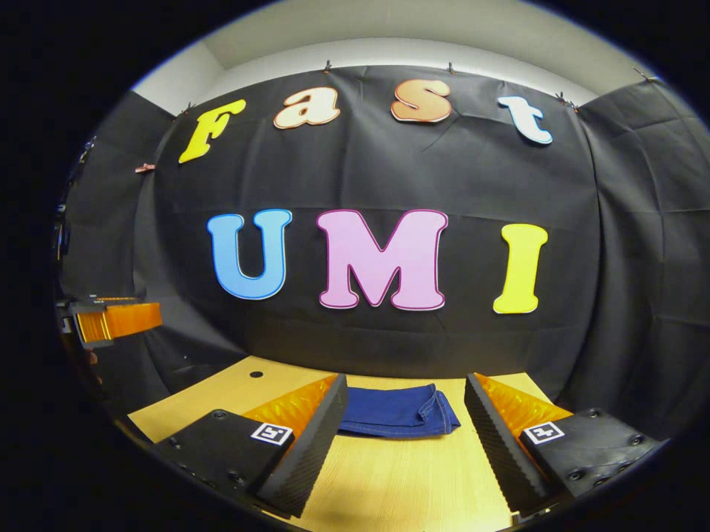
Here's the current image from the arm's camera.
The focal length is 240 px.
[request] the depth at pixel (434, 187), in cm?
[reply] 61cm from the camera.
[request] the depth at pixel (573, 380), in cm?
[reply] 50cm from the camera.
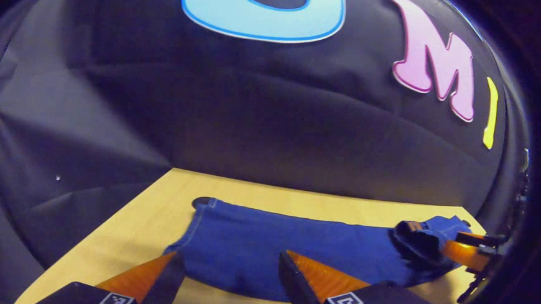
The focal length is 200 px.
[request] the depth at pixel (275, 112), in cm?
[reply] 36cm from the camera.
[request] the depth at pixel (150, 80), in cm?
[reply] 31cm from the camera.
